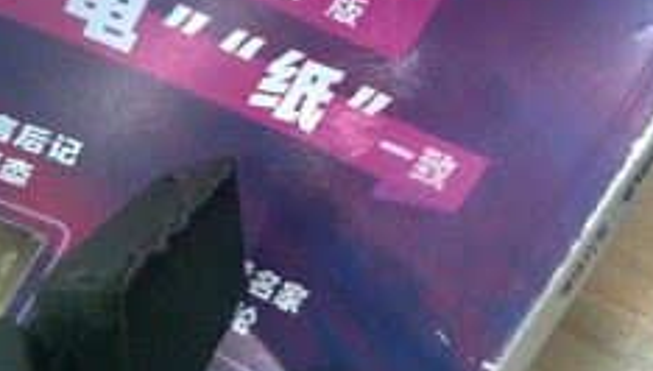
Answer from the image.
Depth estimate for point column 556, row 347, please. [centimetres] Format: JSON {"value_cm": 12.8}
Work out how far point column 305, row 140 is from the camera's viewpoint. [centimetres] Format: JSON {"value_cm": 10.6}
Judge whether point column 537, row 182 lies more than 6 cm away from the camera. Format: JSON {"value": true}
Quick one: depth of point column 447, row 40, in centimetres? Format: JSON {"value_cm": 10.4}
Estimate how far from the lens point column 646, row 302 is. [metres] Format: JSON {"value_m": 0.126}
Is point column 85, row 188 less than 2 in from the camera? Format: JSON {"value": false}
